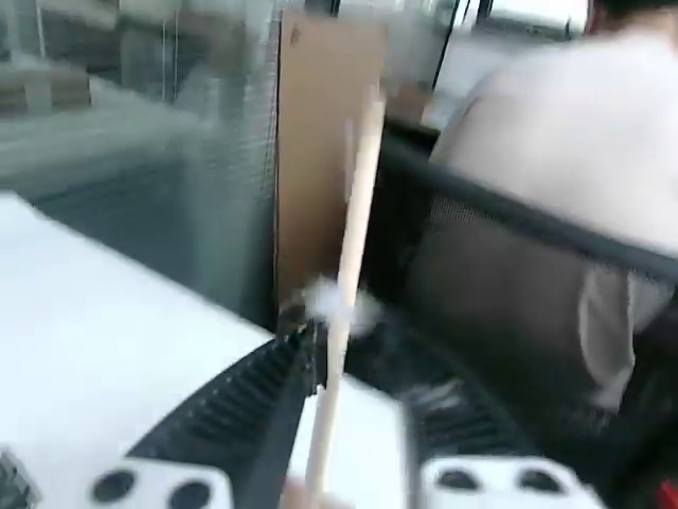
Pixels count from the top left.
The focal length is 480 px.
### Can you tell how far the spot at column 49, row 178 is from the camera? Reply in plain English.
The camera is 700 millimeters from the spot at column 49, row 178.

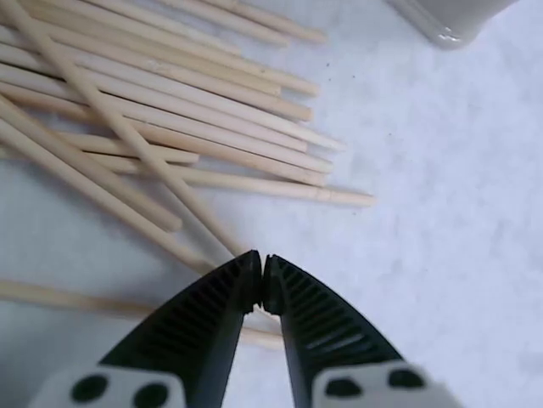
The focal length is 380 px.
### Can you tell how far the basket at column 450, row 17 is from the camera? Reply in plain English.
The camera is 167 millimeters from the basket at column 450, row 17.

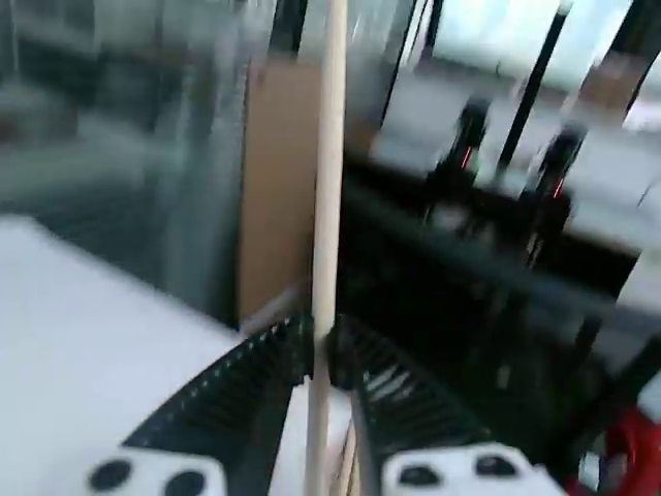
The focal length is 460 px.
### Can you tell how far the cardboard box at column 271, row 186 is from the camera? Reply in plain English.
The camera is 1328 millimeters from the cardboard box at column 271, row 186.

